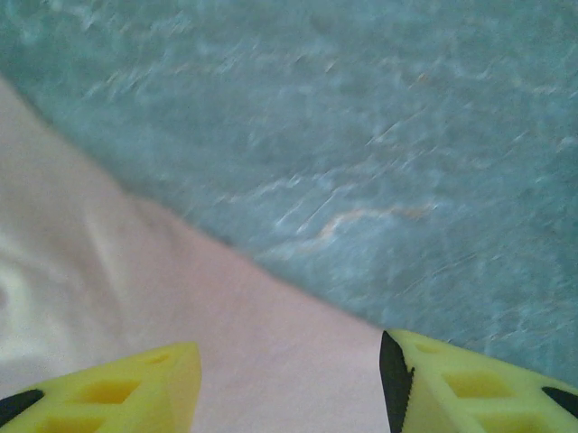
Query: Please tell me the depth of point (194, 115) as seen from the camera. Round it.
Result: The depth is 18 cm.
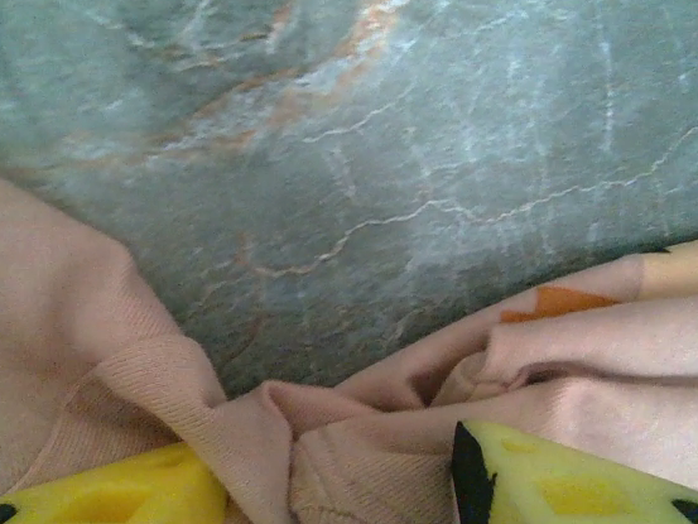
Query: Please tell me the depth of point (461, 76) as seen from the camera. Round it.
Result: The depth is 9 cm.
